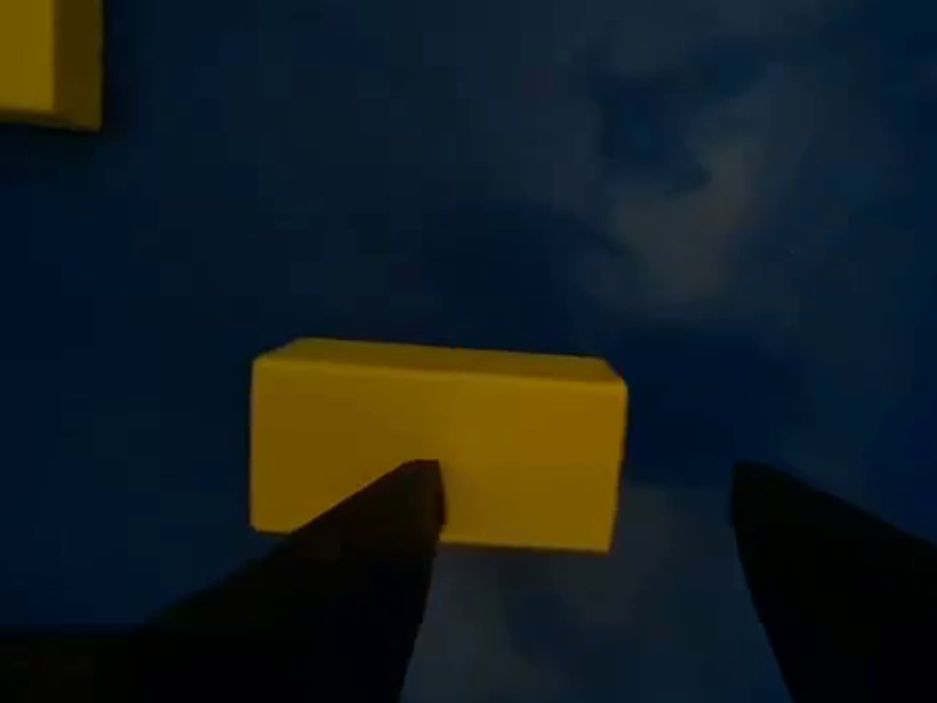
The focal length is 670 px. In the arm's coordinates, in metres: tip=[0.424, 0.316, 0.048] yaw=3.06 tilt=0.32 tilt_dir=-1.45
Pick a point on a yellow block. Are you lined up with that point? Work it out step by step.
Yellow block: pixel (439, 443)
Spot straight below the gripper: (586, 488)
Error right in the picture ≈ -0.024 m
Error up in the picture ≈ 0.008 m
Picture right, in the arm's axes = (cos(yaw), sin(yaw)) = (cos(3.06), sin(3.06)) = (-0.997, 0.082)
Picture up, in the arm's axes = (-sin(yaw), cos(yaw)) = (-0.082, -0.997)
Move = error right × picture right + error up × picture up = -0.024 × (-0.997, 0.082) + 0.008 × (-0.082, -0.997) = (0.023, -0.010) m
New position = tip + move = (0.424, 0.316) + (0.023, -0.010) = (0.447, 0.306) m
Length of the move = √(0.023² + (-0.010)²) = 0.025 m
Lined up (within 0.02 m)? 0.025 ≥ 0.02, so no
